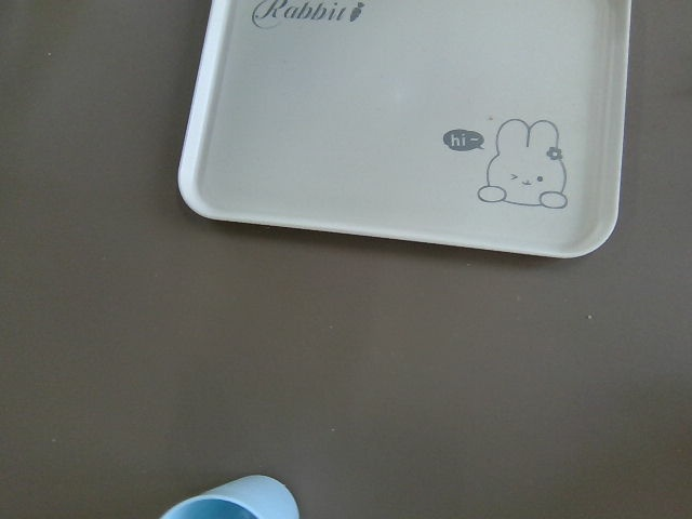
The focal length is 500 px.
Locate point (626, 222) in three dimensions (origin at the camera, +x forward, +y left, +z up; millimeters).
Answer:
(338, -189, 24)

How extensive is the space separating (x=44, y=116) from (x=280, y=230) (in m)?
0.22

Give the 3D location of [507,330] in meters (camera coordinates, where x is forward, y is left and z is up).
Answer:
(0.336, -0.108, -0.049)

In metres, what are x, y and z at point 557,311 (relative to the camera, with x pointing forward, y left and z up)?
(0.334, -0.140, -0.036)

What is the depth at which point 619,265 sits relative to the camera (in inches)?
13.16

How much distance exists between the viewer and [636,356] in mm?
324

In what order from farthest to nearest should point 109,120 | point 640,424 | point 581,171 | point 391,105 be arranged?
point 109,120
point 391,105
point 581,171
point 640,424

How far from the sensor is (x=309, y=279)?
357mm

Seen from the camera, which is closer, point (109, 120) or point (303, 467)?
point (303, 467)

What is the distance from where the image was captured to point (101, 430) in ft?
1.17

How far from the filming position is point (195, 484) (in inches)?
13.47

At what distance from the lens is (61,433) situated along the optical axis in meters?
0.36

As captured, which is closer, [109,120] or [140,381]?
[140,381]

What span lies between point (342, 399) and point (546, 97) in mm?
257

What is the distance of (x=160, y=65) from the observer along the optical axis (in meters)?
0.40

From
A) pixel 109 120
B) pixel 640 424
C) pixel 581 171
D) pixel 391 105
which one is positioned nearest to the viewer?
pixel 640 424

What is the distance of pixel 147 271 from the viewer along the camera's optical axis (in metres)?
0.37

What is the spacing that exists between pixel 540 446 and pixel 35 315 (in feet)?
1.22

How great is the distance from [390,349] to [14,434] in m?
0.28

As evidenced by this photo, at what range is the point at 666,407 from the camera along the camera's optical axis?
0.32 meters

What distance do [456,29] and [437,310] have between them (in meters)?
0.21

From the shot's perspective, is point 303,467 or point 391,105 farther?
point 391,105

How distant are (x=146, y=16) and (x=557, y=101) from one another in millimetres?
329
